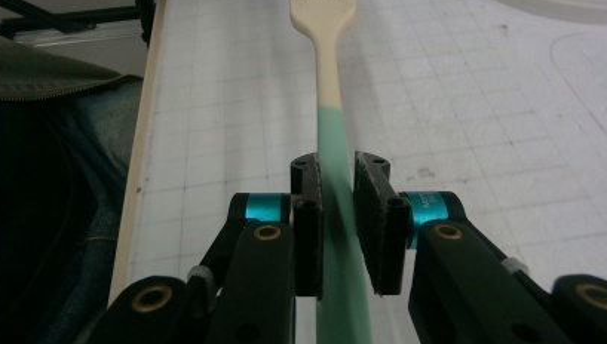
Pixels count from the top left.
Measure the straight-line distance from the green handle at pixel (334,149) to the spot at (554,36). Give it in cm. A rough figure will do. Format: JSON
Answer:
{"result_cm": 23}
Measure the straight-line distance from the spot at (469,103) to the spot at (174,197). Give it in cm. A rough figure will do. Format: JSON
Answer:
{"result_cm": 19}
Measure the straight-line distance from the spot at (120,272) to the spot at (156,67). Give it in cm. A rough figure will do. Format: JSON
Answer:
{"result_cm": 15}
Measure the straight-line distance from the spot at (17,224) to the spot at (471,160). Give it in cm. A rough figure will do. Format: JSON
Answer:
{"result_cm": 30}
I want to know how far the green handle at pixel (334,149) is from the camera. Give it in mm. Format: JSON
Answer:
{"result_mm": 101}
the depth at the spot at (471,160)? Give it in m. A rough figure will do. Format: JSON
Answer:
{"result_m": 0.18}
